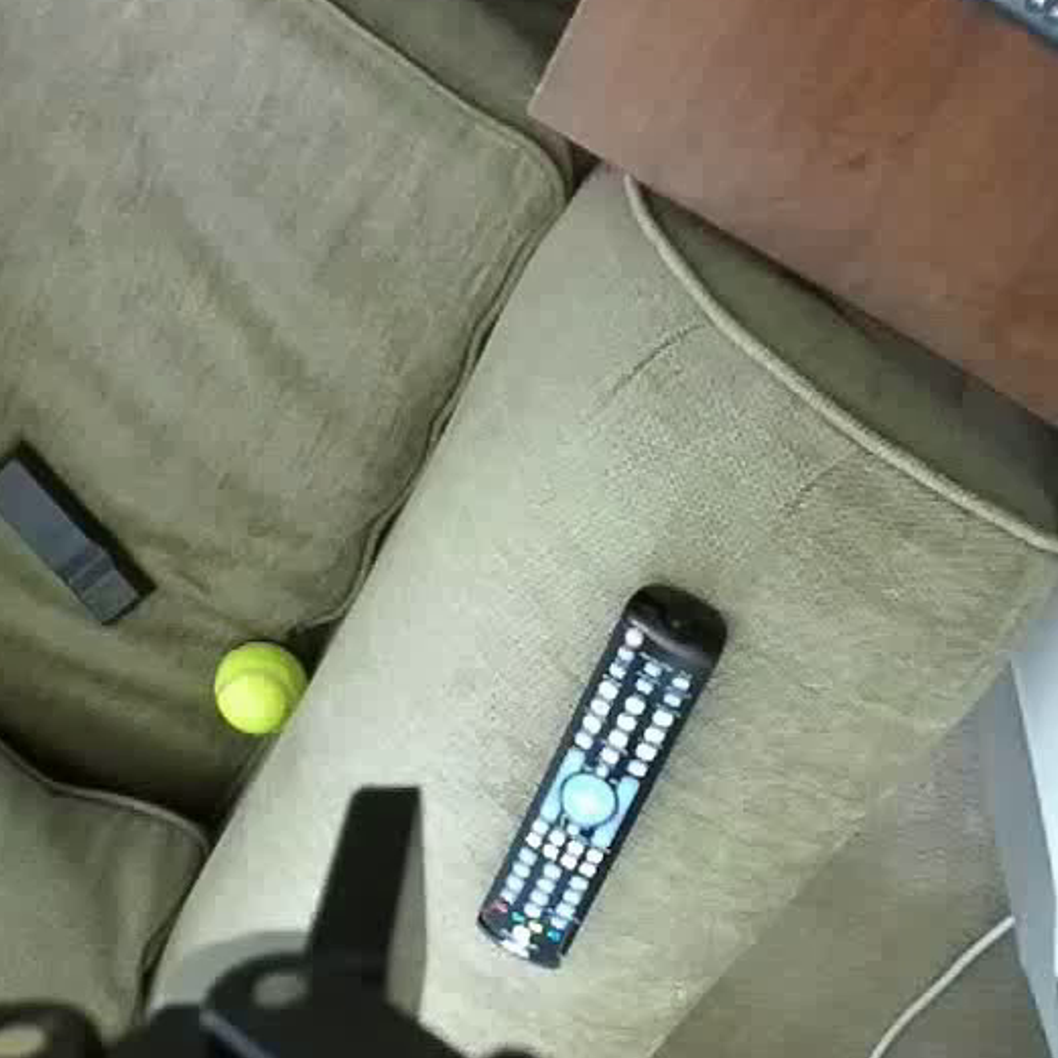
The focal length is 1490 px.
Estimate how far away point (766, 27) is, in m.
0.684
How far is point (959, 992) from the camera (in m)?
1.588
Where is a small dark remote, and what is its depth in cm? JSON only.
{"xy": [65, 535], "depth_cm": 99.0}
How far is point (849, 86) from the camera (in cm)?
69.1
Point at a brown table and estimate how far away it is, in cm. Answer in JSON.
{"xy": [868, 106], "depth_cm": 69.4}
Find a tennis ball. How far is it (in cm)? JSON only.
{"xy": [258, 687], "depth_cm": 99.9}
